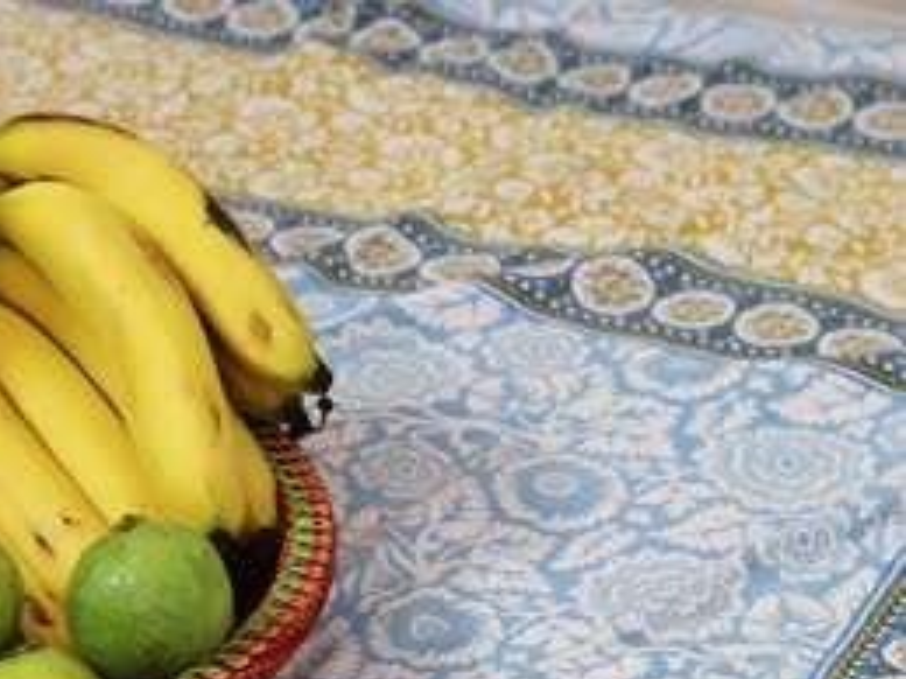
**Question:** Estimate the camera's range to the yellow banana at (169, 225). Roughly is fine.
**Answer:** approx. 165cm

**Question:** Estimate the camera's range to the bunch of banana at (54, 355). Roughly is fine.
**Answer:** approx. 165cm

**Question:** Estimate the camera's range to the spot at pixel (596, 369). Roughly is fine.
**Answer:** approx. 186cm

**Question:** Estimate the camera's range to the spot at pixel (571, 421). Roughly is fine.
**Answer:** approx. 182cm

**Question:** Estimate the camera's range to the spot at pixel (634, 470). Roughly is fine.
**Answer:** approx. 178cm

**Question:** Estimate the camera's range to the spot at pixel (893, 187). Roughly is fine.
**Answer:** approx. 201cm

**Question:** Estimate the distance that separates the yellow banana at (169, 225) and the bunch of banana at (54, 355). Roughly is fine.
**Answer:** approx. 6cm

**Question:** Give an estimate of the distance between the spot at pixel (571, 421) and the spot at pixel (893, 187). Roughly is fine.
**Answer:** approx. 27cm

